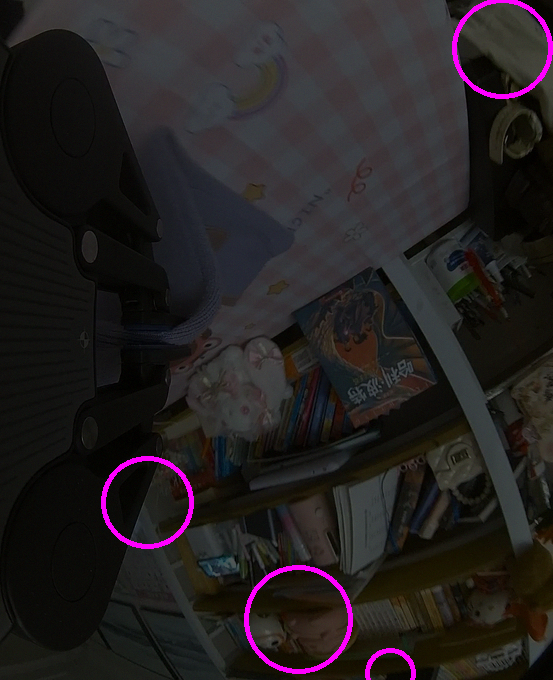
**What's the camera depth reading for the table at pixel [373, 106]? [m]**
0.216 m

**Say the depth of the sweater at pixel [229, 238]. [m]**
0.317 m

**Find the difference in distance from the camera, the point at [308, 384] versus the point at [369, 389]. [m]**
0.167 m

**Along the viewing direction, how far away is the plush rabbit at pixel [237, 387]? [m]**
0.575 m

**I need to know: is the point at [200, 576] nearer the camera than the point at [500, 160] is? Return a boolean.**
false

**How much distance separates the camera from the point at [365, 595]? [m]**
0.478 m

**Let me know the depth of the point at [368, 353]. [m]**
0.514 m

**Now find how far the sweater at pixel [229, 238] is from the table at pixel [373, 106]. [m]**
0.198 m

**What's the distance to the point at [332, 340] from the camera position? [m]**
0.533 m

